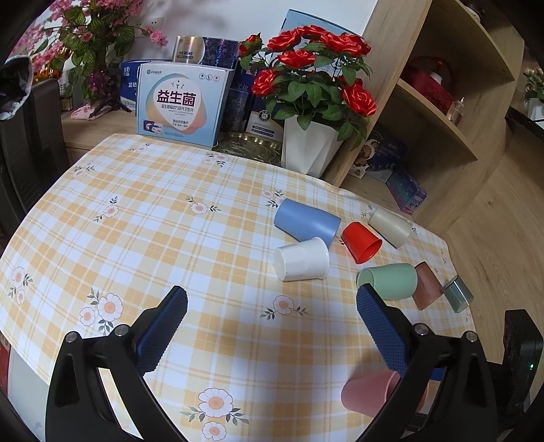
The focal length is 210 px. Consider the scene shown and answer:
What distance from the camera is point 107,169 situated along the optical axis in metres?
0.342

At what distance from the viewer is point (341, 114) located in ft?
1.187

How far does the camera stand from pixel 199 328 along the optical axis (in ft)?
0.722

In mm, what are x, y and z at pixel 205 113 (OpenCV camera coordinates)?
(-175, -304, 491)

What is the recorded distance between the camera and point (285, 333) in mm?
249

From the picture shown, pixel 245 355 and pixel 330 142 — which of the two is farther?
pixel 330 142

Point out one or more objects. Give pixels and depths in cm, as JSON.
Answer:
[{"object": "red cup", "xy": [361, 241], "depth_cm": 35.7}, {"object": "translucent brown cup", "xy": [427, 286], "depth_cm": 32.8}, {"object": "white plastic cup", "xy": [301, 259], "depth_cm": 28.0}, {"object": "blue tumbler", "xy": [306, 221], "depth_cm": 33.4}, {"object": "mint green tumbler", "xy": [389, 281], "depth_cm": 29.9}, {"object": "cream cup", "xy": [391, 226], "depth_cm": 44.0}]

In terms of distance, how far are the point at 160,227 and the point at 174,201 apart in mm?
65

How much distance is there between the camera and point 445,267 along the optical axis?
0.501 meters

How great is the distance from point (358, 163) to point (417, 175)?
0.936 ft

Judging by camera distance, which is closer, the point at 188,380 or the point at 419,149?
the point at 188,380

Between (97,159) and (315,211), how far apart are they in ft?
1.650

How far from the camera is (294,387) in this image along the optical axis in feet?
0.653

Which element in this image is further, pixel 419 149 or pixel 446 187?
pixel 419 149

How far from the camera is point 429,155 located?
2.036ft

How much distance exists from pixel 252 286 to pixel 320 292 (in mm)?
107

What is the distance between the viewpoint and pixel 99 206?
0.279 m

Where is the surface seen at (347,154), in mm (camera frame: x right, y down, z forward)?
(190, -177, 470)
